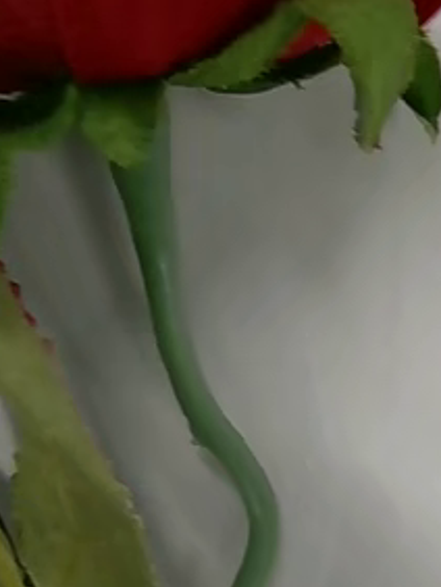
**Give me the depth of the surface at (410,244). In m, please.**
I'd estimate 0.106 m.

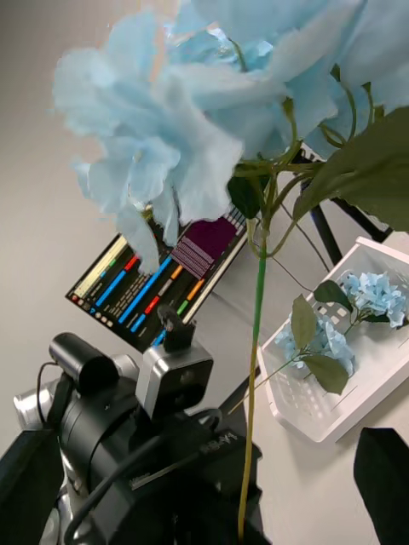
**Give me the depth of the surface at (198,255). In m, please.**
I'd estimate 2.013 m.

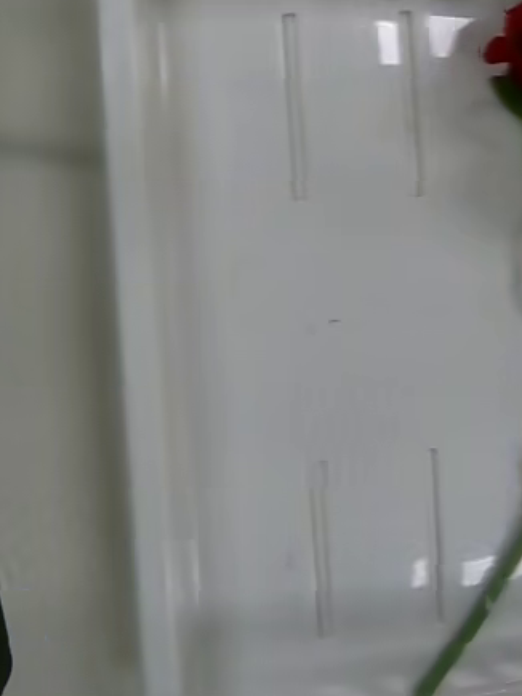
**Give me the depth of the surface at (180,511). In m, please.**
I'd estimate 0.253 m.

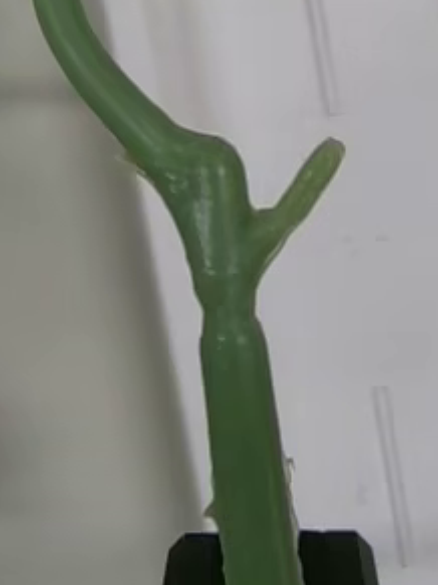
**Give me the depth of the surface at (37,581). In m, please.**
I'd estimate 0.344 m.

